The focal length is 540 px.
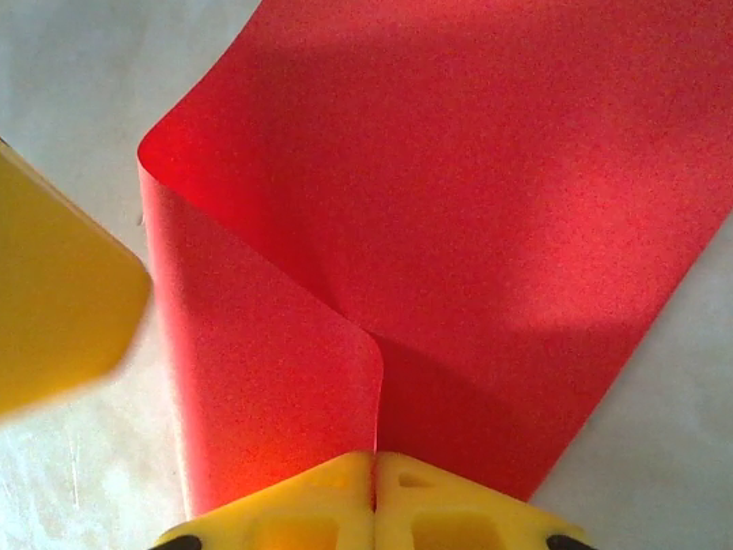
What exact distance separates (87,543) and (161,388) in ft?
0.125

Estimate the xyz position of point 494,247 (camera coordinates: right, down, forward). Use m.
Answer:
(0.022, -0.005, 0.093)

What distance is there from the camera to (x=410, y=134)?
0.101 meters

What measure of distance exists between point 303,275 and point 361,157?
2.5 centimetres

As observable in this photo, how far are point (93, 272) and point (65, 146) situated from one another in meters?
0.083

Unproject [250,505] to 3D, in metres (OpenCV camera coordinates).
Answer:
(-0.016, 0.031, 0.071)

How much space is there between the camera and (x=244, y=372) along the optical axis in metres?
0.105

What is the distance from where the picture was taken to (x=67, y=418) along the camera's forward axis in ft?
0.393

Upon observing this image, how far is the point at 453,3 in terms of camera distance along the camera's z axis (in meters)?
0.101

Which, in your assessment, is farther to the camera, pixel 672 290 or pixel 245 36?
pixel 245 36

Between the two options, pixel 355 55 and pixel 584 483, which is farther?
pixel 355 55

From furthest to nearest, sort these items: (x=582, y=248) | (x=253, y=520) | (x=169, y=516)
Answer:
(x=169, y=516) > (x=582, y=248) > (x=253, y=520)

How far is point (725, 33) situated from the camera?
8.5 centimetres

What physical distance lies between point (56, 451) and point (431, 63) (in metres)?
0.116

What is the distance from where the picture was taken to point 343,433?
97mm

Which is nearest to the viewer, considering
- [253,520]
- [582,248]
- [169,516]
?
[253,520]

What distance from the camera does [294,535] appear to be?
71 mm

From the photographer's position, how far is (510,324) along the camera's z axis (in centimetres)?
9.1

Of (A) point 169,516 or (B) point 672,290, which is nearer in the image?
(B) point 672,290

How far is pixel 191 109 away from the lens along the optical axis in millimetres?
117

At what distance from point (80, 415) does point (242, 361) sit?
44 millimetres

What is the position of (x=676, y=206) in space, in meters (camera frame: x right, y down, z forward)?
(0.050, -0.011, 0.085)

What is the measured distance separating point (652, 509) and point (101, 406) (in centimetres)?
10.9
